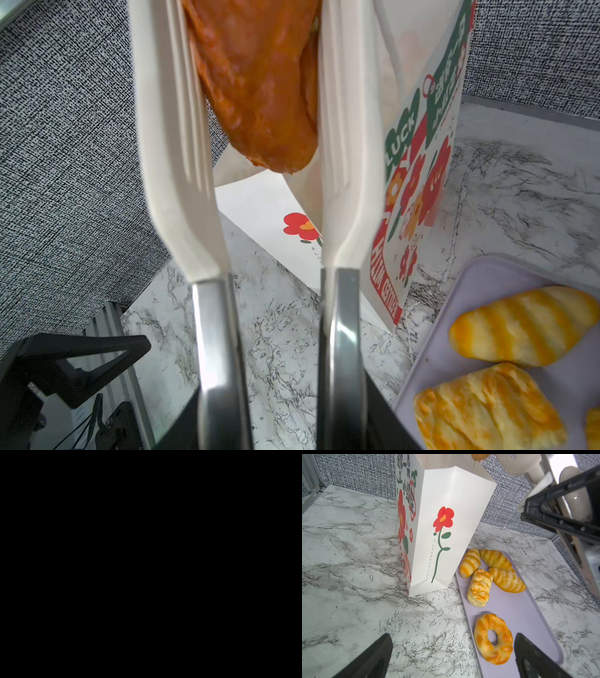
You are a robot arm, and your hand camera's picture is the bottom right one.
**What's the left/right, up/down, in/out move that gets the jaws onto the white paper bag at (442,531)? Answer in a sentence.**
Your fingertips get to the white paper bag at (442,531) if you move the hand 1.3 cm to the left, 4.7 cm up and 14.3 cm forward.

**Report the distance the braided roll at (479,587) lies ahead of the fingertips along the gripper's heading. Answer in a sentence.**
The remaining forward travel before the fingers are even with the braided roll at (479,587) is 22.6 cm.

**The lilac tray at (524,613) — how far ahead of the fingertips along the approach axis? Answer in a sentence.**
Ignoring sideways offset, the lilac tray at (524,613) is ahead of the fingertips along the gripper's axis by 23.6 cm.

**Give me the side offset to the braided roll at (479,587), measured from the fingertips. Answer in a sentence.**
In the left-right direction, the braided roll at (479,587) is displaced from the claw by 8.1 cm to the right.

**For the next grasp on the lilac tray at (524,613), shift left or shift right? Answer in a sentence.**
The lilac tray at (524,613) is positioned to the gripper's right.

